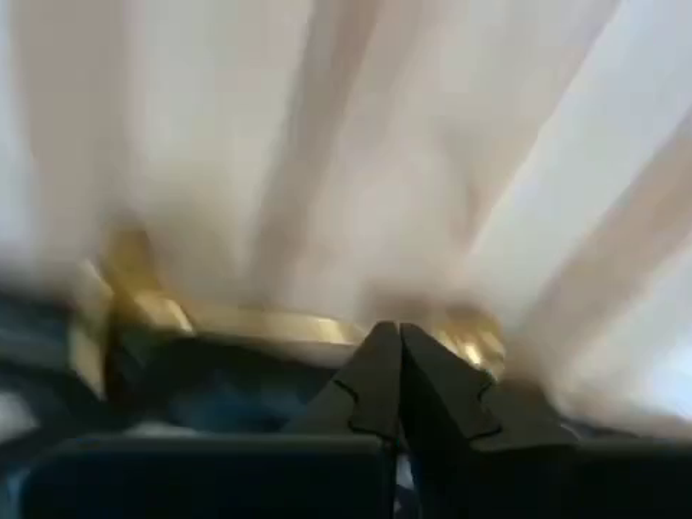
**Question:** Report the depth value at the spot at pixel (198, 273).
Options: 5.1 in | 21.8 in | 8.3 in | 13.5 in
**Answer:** 8.3 in

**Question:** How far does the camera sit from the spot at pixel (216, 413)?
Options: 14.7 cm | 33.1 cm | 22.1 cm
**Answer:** 22.1 cm

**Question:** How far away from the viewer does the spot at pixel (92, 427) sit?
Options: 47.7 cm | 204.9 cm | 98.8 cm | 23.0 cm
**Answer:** 23.0 cm

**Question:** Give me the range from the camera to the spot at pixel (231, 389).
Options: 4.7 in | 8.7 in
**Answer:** 8.7 in

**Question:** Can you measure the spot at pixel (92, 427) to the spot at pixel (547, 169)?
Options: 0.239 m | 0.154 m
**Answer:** 0.239 m

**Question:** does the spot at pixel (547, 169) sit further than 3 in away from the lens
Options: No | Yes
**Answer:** Yes

